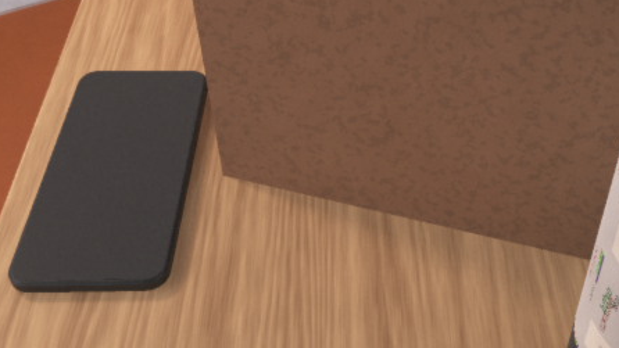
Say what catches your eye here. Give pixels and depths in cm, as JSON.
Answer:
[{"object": "phone", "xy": [114, 185], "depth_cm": 47.3}]

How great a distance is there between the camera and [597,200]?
0.398 meters

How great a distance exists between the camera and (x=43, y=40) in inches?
79.81

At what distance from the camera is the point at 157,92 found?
0.521m

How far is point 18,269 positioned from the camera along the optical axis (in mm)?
439

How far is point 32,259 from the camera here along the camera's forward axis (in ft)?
1.451

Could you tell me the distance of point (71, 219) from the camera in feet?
1.503

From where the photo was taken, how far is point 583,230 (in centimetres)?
41.6
